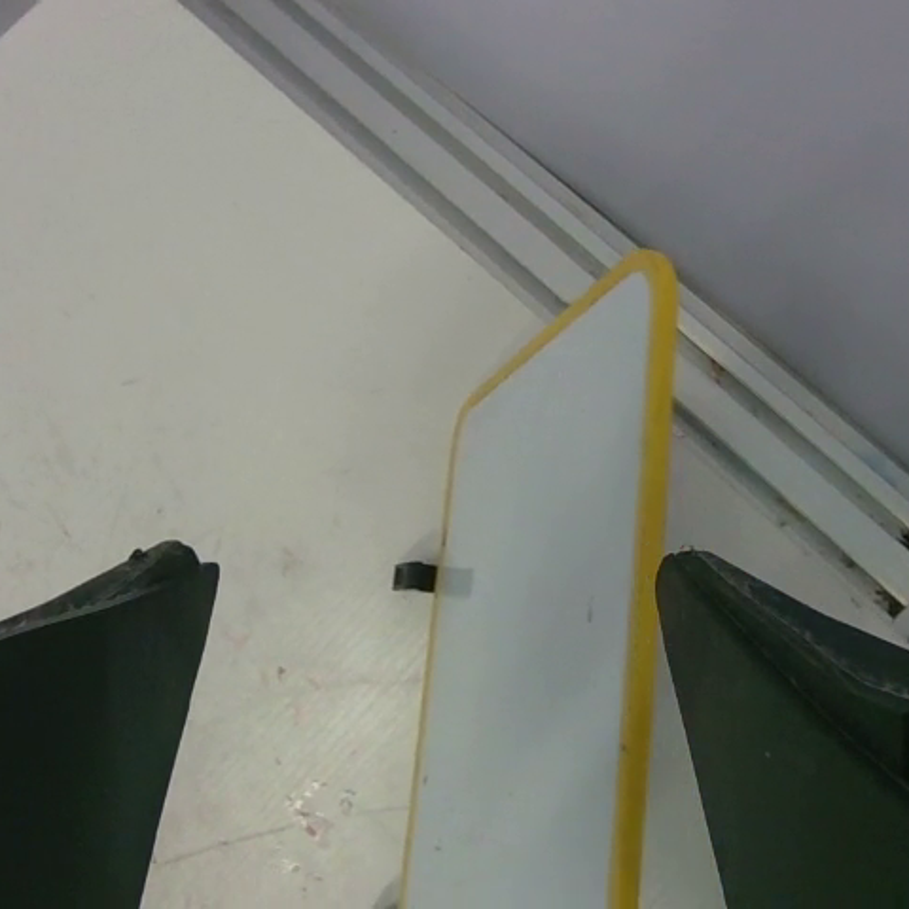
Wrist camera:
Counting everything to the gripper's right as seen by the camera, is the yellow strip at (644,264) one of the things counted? Yes
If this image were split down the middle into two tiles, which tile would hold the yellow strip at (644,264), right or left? Right
